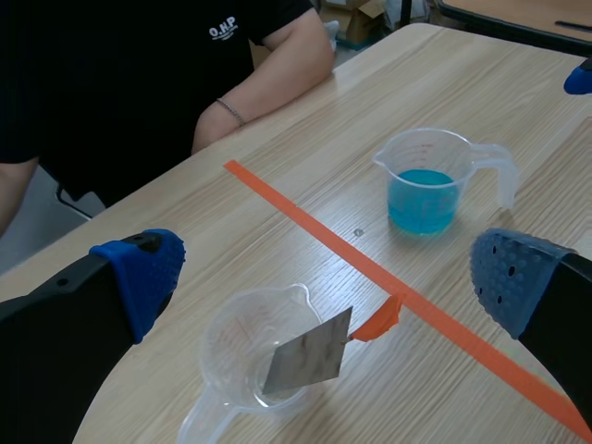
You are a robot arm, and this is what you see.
Prompt: Work out how far the point at [162, 293] is from the grey metal strip @ [310, 362]. Report lengths in millimeters. Answer in a sentence.
Response: I'd say 172 millimeters.

Prompt: Work out how far the point at [27, 266] is from the point at [473, 99]. Report lengths in millimeters. Answer in a sentence.
Response: I'd say 677 millimeters.

Prompt: Work out how far the point at [30, 177] is from the point at [173, 402]. Report lengths in millimeters. Answer in a sentence.
Response: I'd say 449 millimeters.

Prompt: Work out how far the point at [380, 295] is from the point at [193, 154]. Report lengths in millimeters. Answer in a sentence.
Response: I'd say 398 millimeters.

Prompt: Looking at this photo, would you say the grey metal strip @ [310, 362] is nearer to the camera than the point at [380, 295]?
Response: Yes.

Prompt: Tell me how far into the scene the point at [193, 154] sits, measured from the camera. Report lengths in millimeters. Tell me briefly.
Response: 603 millimeters or so.

Prompt: The point at [173, 402] is less than 220 millimeters from camera, true?
Response: No.

Prompt: Distance from camera: which is greater, the point at [162, 293] or the point at [27, 266]? Tell me briefly.
Response: Looks like the point at [27, 266].

